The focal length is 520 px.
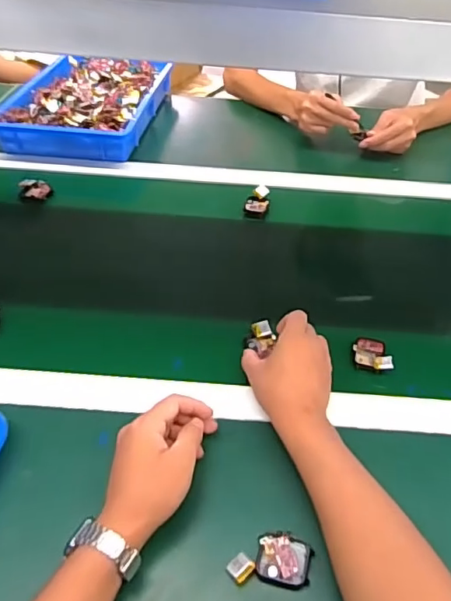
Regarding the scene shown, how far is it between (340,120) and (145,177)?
35.5cm

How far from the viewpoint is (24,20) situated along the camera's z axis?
34.1cm

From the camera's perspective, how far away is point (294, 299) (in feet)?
4.277

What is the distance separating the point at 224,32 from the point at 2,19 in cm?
15.1

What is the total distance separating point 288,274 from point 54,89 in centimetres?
66.3

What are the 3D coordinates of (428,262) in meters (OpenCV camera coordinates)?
(0.468, -0.090, 1.149)

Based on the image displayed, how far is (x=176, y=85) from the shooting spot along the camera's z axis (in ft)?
8.056

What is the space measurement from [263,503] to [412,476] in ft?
0.470

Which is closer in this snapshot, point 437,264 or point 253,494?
point 253,494

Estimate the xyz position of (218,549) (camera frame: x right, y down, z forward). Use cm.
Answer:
(-0.2, 20.9, 47.7)

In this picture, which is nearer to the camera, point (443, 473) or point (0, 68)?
point (443, 473)

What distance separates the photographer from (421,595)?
36.2 centimetres

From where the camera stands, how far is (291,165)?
965 mm

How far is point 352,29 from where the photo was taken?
302mm

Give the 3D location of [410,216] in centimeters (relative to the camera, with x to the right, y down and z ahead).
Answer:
(43.1, -19.8, 115.4)

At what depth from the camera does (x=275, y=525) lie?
1.581 ft

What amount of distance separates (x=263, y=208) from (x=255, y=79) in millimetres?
352

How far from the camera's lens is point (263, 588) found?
0.456 m

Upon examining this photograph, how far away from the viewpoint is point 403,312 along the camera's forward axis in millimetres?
1212

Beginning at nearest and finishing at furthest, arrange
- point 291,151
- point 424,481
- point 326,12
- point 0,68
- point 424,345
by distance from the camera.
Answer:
point 326,12, point 424,481, point 424,345, point 291,151, point 0,68

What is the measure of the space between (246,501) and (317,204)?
87.7 cm

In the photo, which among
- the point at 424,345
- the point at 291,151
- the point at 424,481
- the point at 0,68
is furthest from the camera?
the point at 0,68

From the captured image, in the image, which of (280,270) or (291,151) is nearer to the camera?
(291,151)
